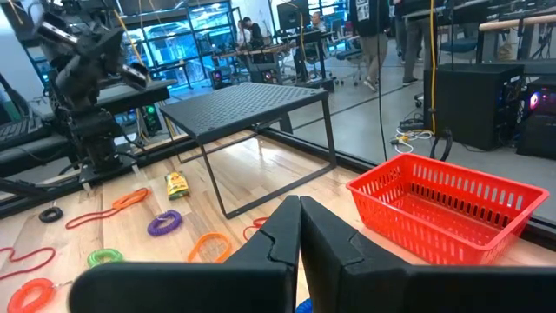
Question: How far does the spot at (284, 110) lie from the point of view of this shot, in metres? Round it. Tell me briefly.
Answer: Its depth is about 0.4 meters.

Question: Which is farther out, the spot at (552, 152) or the spot at (455, 148)? Tell me briefly.
Answer: The spot at (455, 148) is more distant.

Question: Give the depth of the spot at (469, 24) relative to the camera. (Unit: metres) Round it. Tell me briefly.
Answer: The depth is 2.6 meters.

Question: Am I right that the spot at (90, 190) is closer to the camera than the spot at (368, 228), or not?
Answer: No

Question: the camera and the spot at (395, 61) more than 7.1 meters apart?
Answer: No

Question: How long would a straight line from the spot at (284, 110) to the spot at (552, 152) be, in metres? Round it. Tell me briefly.
Answer: About 2.3 meters apart.

Question: If you measured straight from the spot at (90, 190) to the spot at (395, 61) with a ruler, what would you get, in metres? Round it. Tell me briefly.
Answer: approx 5.1 meters

